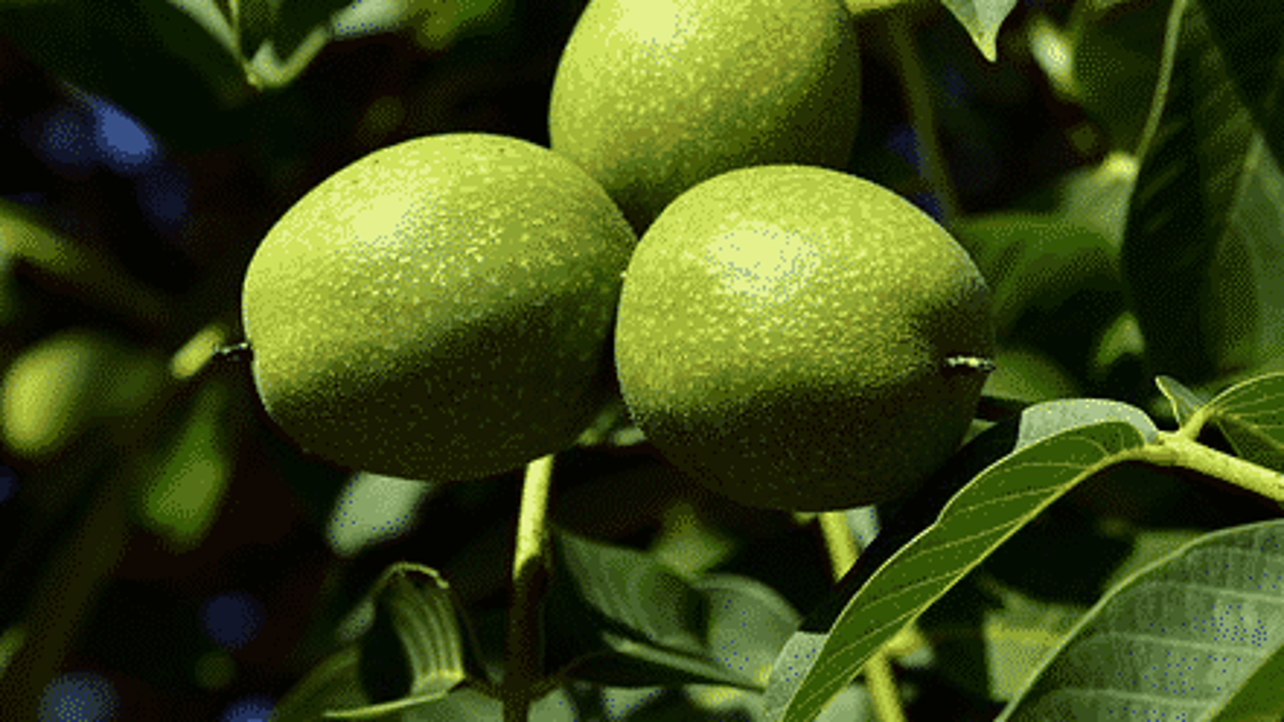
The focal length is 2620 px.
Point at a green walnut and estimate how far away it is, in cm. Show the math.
Pixel: (802, 339)
Edges: (621, 298), (982, 382)
Span in pixels = √((982 - 621)² + (382 - 298)²) = 371 px
Actual span ≈ 4.5 cm
Distance from the camera = focal length · actual span / span in pixels = 2620 · 4.5 / 371 = 31.8 cm
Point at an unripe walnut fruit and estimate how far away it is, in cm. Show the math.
Pixel: (438, 307)
Edges: (257, 382), (630, 231)
Span in pixels = √((630 - 257)² + (382 - 231)²) = 402 px
Actual span ≈ 5.0 cm
Distance from the camera = focal length · actual span / span in pixels = 2620 · 5.0 / 402 = 32.6 cm
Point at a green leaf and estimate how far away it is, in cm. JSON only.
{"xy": [1267, 152], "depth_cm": 40.3}
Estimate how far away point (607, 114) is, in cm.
34.7
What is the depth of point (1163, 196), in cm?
39.5
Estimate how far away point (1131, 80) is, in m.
0.47
